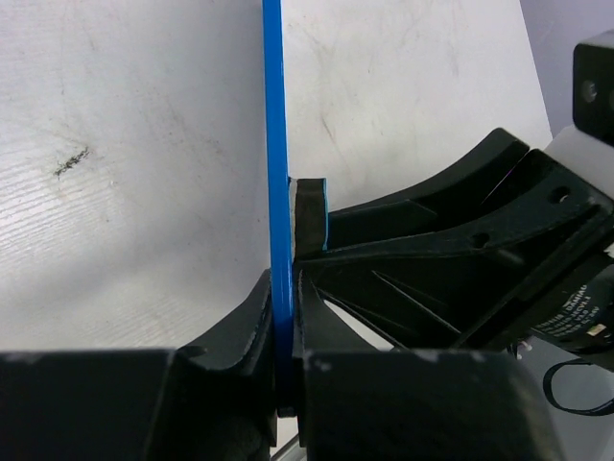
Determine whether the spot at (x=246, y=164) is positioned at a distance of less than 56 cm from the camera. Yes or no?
Yes
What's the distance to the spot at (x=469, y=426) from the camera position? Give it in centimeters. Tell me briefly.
The z-distance from the camera to the spot at (x=469, y=426) is 3.1 cm.
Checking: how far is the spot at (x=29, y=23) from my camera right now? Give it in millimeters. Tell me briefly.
Measured from the camera, the spot at (x=29, y=23) is 244 mm away.
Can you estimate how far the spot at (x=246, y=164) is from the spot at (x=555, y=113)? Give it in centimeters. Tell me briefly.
Taking depth into account, the spot at (x=555, y=113) and the spot at (x=246, y=164) are 62.3 cm apart.
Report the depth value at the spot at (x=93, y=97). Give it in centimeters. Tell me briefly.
The spot at (x=93, y=97) lies at roughly 26.3 cm from the camera.
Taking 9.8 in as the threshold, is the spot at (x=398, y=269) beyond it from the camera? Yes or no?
No
